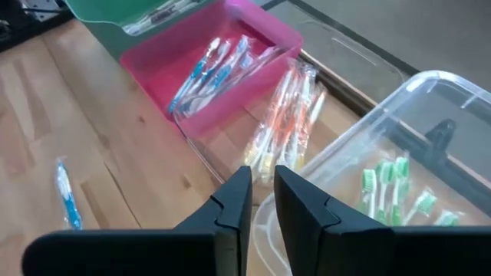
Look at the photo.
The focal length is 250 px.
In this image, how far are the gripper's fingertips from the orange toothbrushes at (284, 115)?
26.4 cm

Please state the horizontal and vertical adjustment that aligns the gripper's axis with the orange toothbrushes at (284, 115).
right by 4.6 cm, down by 4.4 cm

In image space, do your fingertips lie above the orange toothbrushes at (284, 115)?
no

